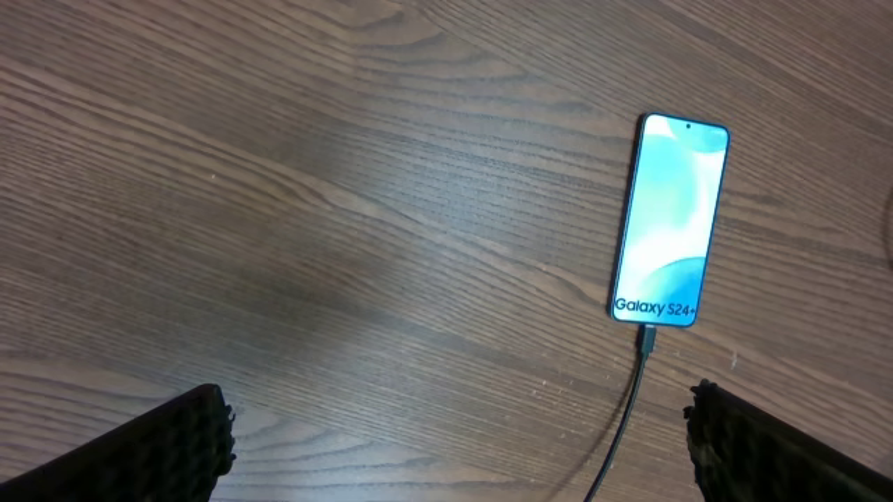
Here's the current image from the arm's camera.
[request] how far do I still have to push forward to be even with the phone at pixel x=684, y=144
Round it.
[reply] The fingertips would draw level with the phone at pixel x=684, y=144 after a forward move of 11in.
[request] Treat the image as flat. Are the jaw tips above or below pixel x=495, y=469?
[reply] The jaw tips appear above pixel x=495, y=469 in the image.
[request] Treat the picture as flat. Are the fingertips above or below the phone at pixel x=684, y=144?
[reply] The fingertips appear below the phone at pixel x=684, y=144 in the picture.
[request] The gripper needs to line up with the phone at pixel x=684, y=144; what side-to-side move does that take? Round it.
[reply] The side-to-side move that centers the gripper on the phone at pixel x=684, y=144 is 7in to the right.
